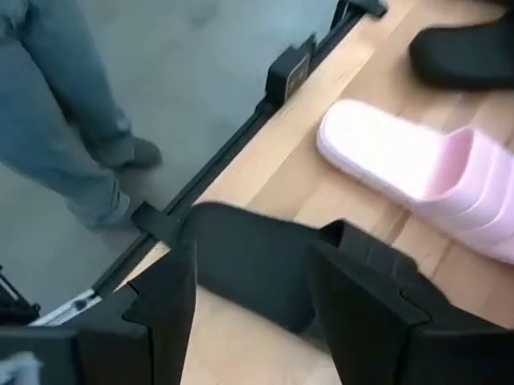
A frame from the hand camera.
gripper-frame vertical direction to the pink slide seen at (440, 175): Down
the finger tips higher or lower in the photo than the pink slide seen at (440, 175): Lower
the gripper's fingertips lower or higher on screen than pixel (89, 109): Lower
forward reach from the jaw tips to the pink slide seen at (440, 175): 8.8 in
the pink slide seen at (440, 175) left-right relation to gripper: Right
